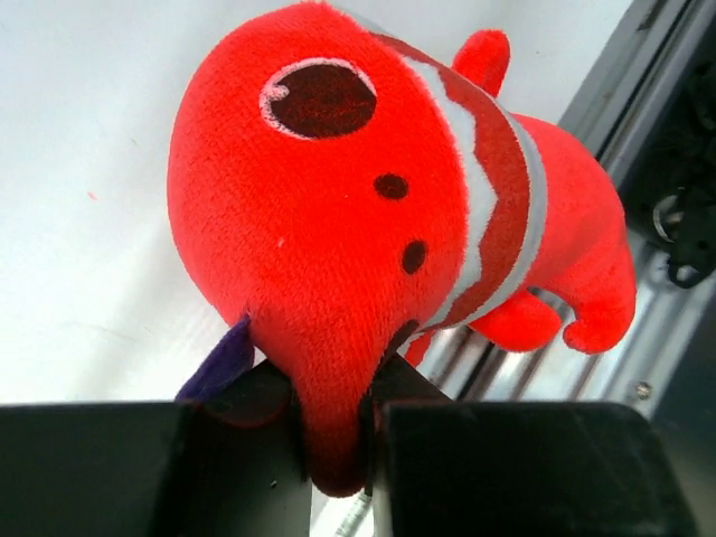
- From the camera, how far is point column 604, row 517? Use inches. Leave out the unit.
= 1.2
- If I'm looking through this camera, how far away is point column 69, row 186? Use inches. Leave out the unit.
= 9.0
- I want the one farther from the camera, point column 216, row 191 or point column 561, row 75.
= point column 561, row 75
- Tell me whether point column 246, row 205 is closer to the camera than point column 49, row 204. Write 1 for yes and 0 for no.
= 1
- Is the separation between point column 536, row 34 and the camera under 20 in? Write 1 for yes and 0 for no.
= 1
